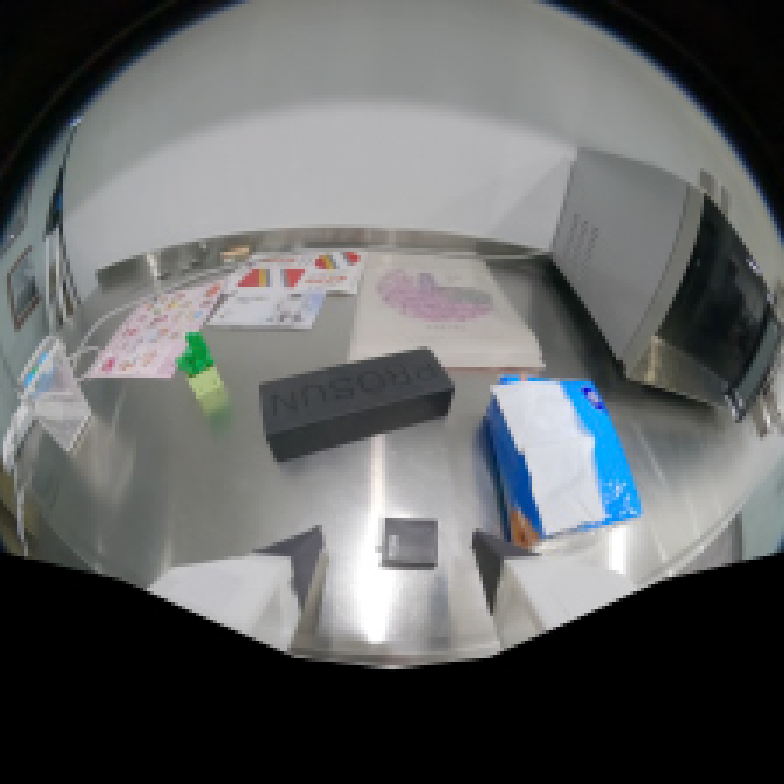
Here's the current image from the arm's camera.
**Question:** Which one is closer to the lens, the long black box or the GoPro battery, in this image?
**Answer:** The GoPro battery.

**Question:** how wide would u say the long black box is
A rough figure will do.
**Answer:** 6 centimetres.

**Question:** Along whichever side is longest, how long is the long black box? A rough figure will do.
**Answer:** 15 centimetres.

**Question:** which is deeper the steel table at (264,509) or the patterned mat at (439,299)
**Answer:** The patterned mat.

